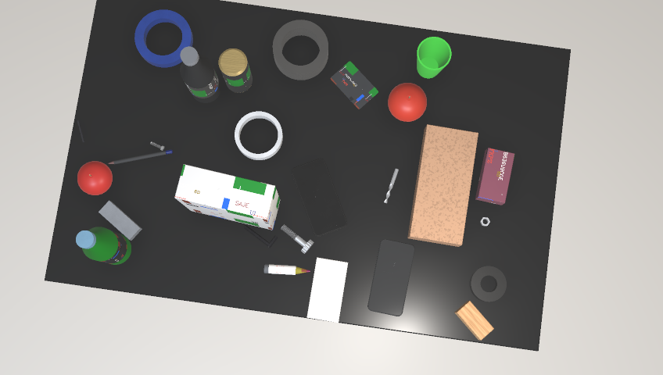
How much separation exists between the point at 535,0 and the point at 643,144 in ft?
1.614

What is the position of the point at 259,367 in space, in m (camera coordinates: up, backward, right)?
(-0.469, -2.344, -0.186)

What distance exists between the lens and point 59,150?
241.8cm

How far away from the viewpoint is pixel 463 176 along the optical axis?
171.3 cm

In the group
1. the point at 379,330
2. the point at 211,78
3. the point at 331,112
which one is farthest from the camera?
the point at 379,330

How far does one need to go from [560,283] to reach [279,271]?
3.207ft

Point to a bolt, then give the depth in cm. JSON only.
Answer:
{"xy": [298, 239], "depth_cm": 172.0}

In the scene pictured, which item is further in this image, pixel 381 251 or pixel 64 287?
pixel 64 287

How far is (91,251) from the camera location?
1.557 m

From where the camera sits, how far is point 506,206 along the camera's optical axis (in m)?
1.754

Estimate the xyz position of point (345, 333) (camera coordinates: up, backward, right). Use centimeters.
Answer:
(-38.2, -235.9, 3.6)

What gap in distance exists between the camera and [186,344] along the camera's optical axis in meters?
2.350

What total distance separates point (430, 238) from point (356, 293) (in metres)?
0.177

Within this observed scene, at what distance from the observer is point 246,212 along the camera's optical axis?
1.546m

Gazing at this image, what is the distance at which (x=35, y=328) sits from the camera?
7.715 feet

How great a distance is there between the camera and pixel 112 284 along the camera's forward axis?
172.4cm

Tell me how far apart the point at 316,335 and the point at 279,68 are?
0.857 metres

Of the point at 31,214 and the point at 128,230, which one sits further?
the point at 31,214
